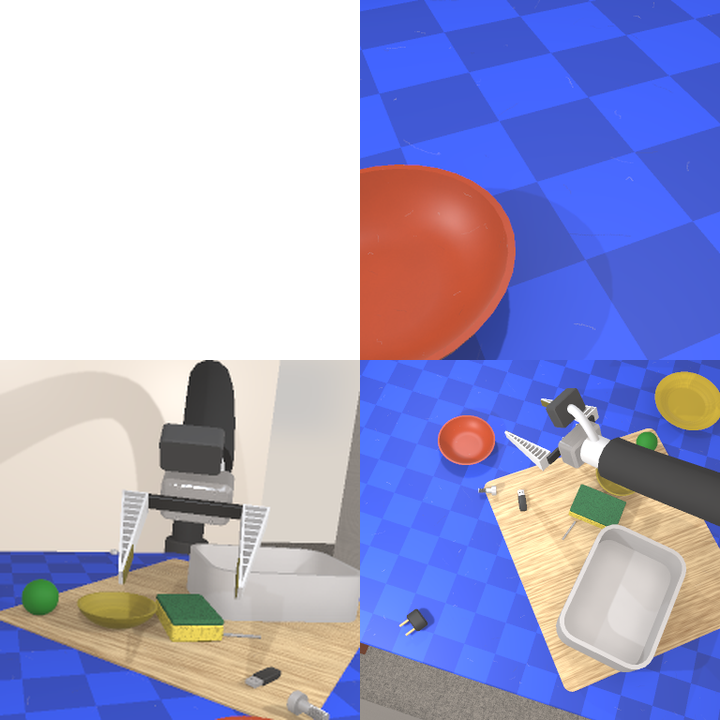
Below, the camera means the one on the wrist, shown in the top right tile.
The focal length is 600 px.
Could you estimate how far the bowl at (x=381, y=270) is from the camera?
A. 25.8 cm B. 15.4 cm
A
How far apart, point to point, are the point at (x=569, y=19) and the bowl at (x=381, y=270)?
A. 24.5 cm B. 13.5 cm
A
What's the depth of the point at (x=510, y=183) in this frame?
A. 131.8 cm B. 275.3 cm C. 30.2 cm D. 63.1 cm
C
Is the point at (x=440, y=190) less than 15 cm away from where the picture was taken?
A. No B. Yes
A
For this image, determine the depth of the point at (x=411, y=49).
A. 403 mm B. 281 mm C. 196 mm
A
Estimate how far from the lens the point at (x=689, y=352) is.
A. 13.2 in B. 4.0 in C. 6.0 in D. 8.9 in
D
